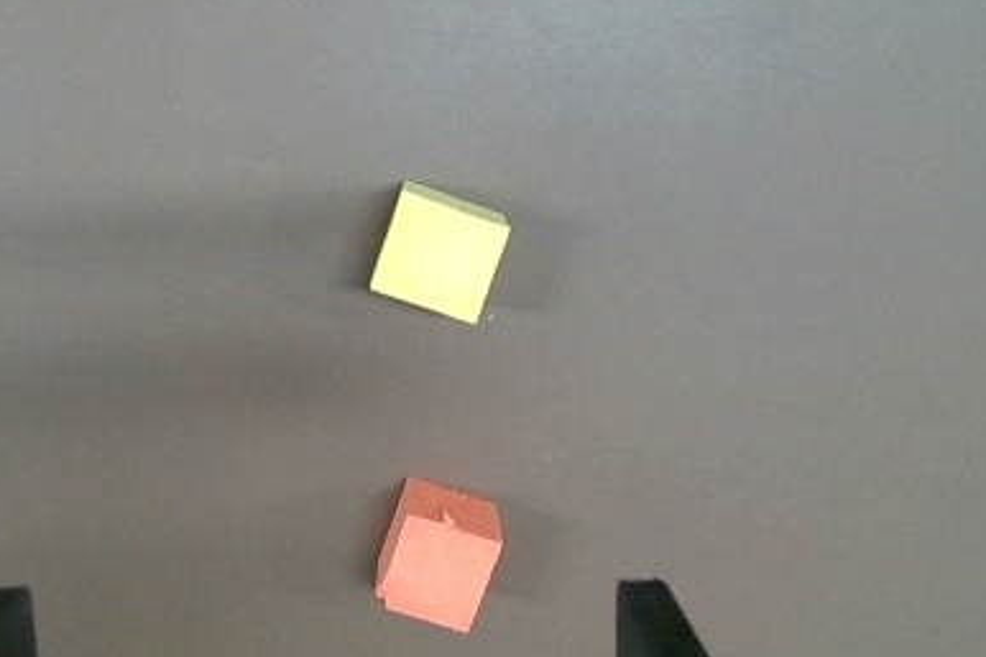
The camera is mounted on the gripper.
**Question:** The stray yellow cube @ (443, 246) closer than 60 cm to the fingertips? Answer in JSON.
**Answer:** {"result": true}

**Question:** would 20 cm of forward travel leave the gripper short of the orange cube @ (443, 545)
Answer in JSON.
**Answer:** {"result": true}

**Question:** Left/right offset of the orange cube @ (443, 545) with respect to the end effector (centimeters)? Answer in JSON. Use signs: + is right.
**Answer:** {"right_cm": 4.3}

